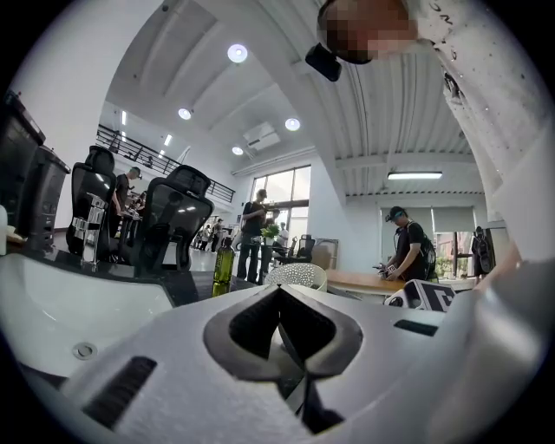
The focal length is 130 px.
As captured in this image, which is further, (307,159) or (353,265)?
(307,159)

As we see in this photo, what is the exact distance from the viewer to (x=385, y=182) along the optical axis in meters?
2.968

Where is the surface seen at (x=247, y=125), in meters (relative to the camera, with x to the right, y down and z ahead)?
(-1.094, -3.420, 3.991)

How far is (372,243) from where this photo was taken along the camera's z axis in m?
3.503

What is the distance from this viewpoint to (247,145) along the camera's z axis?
490.9cm

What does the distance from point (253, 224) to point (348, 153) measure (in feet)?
7.681

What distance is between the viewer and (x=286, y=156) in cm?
483.4

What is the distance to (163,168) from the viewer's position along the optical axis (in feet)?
13.512

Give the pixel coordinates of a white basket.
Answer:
[297, 276]

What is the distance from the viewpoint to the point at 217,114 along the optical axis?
3.488 metres

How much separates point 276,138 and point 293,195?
2.311 m

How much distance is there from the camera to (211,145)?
4.988 metres

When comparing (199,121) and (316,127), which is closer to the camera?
(316,127)

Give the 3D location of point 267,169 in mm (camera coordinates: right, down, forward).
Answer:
(-497, -2382, 5781)

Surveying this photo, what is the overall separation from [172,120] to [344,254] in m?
7.783

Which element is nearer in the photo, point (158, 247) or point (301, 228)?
point (158, 247)

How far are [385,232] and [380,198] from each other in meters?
1.144

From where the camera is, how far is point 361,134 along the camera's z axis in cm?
181.7
